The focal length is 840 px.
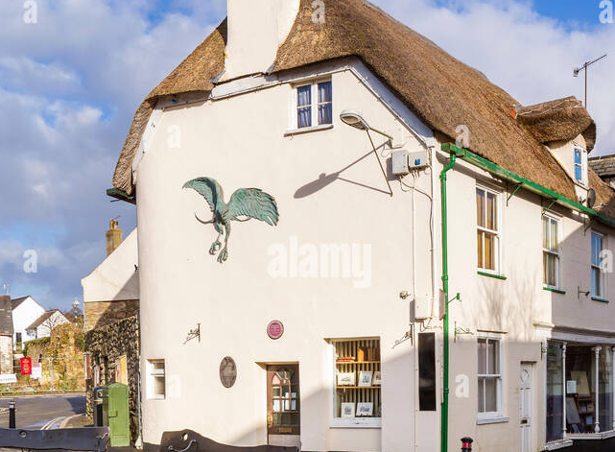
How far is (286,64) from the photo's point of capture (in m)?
17.1

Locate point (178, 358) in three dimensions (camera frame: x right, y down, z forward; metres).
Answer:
(-2.77, 2.85, 18.04)

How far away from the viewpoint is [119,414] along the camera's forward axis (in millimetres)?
20362

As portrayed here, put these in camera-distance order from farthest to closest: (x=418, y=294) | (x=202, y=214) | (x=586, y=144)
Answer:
(x=586, y=144) → (x=202, y=214) → (x=418, y=294)

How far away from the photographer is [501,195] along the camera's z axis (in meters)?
17.8

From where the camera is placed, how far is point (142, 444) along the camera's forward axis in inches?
750

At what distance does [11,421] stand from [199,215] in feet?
28.9

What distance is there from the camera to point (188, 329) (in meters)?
18.0

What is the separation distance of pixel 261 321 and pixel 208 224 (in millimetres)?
2518

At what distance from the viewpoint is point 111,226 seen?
35.6 meters

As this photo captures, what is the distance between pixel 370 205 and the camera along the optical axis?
16.2m

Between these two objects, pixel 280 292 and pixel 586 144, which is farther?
pixel 586 144

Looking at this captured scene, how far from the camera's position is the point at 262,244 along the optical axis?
679 inches

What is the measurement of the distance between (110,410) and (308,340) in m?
6.65

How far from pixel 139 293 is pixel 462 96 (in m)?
9.12

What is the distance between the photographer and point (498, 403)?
17049 mm

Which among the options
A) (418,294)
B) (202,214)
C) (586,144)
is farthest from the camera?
(586,144)

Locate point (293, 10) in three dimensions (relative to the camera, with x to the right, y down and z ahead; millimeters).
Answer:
(-292, -4447, 18017)

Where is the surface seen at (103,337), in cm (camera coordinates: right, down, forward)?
(-555, 302, 2282)

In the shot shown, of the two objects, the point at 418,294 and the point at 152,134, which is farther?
the point at 152,134

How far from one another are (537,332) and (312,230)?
5.94 meters

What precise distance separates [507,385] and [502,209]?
145 inches
